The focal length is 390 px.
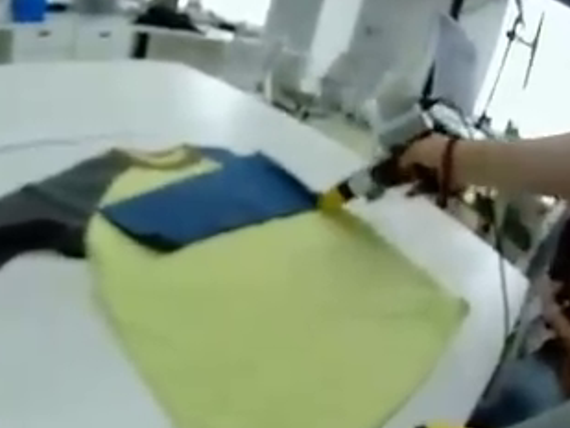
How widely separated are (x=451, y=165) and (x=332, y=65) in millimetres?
3699

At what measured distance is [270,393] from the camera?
0.817ft

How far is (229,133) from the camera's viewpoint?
0.691 metres

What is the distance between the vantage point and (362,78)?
5057mm

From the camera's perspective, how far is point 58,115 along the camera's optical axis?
0.556 meters

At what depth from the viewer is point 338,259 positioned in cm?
43.4

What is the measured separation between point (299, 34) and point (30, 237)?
14.720 feet

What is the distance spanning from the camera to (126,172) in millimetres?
444

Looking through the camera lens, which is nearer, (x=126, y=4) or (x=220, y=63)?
(x=220, y=63)

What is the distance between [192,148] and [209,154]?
27mm

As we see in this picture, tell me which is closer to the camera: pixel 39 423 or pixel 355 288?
pixel 39 423

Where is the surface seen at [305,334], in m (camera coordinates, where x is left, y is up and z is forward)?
(-0.019, -0.098, 0.313)

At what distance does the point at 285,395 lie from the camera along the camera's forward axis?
0.252 meters

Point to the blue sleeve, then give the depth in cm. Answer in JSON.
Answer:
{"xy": [196, 198], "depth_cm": 43.6}

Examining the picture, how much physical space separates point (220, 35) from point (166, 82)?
6.983ft

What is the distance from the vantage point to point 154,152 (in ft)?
1.716

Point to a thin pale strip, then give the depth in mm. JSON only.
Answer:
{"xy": [21, 142], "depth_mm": 441}

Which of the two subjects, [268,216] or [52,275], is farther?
[268,216]

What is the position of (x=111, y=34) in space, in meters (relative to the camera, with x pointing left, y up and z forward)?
(1.024, 1.196, 2.162)
